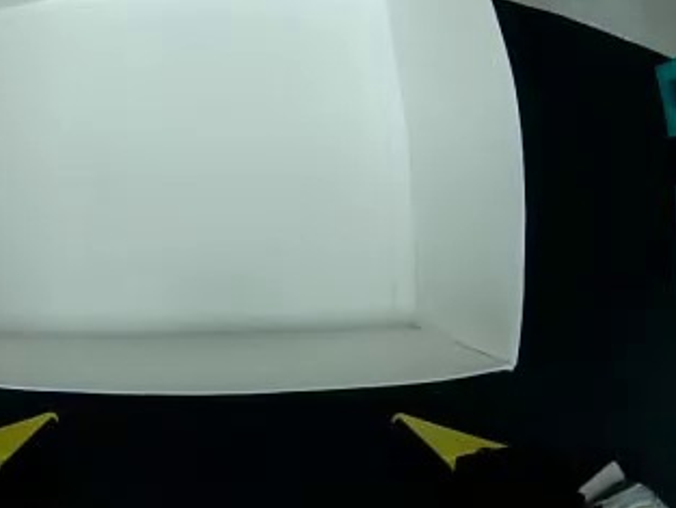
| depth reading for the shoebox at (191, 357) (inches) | 10.2 |
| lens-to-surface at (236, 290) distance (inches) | 13.3 |
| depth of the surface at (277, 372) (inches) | 9.1 |
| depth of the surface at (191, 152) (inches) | 12.9 |
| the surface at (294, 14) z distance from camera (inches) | 13.7 |
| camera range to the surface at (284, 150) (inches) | 13.6 |
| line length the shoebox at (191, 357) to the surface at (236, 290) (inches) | 3.4 |
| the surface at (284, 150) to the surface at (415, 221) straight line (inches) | 4.7 |
